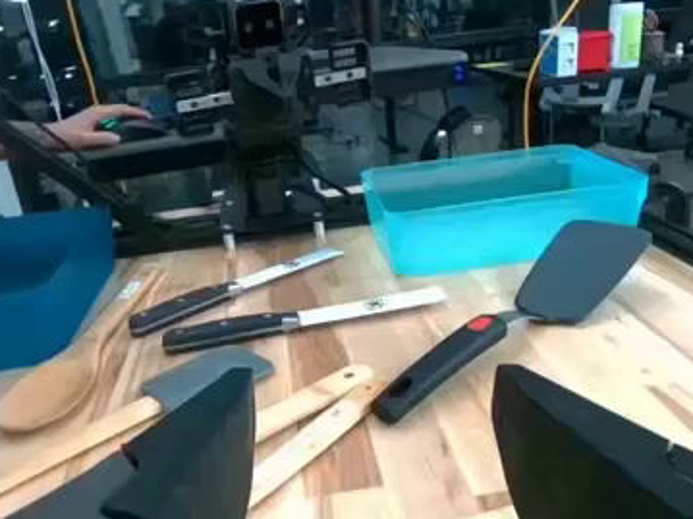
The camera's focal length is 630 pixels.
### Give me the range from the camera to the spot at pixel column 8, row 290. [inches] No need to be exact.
Maybe 27 inches.

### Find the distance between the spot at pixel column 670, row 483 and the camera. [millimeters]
Roughly 65 millimeters from the viewpoint.

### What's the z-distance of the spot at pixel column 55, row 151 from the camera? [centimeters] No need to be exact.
The camera is 76 centimeters from the spot at pixel column 55, row 151.

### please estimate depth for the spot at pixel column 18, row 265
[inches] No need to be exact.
Around 28 inches.

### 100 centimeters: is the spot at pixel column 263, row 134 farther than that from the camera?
No

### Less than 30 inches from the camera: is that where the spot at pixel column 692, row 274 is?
Yes

